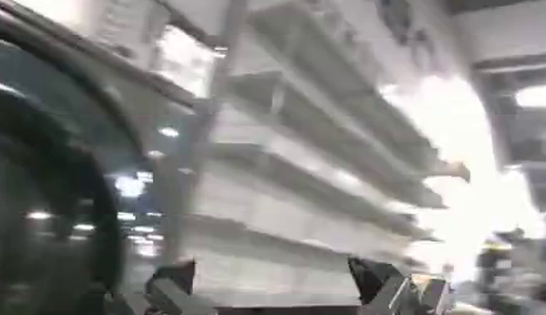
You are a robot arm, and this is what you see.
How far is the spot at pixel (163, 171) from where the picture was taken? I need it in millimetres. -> 613
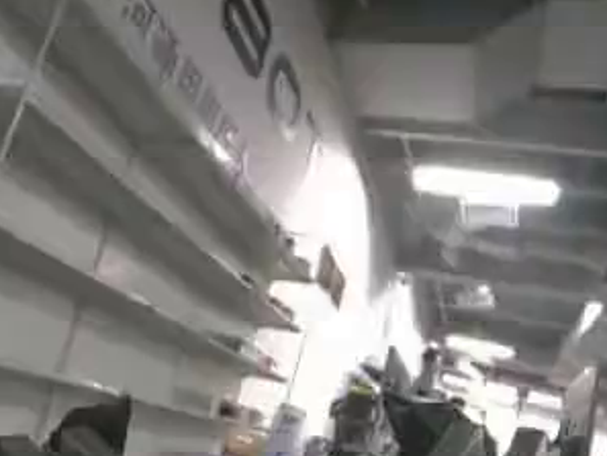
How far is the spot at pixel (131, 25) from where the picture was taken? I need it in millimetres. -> 2339
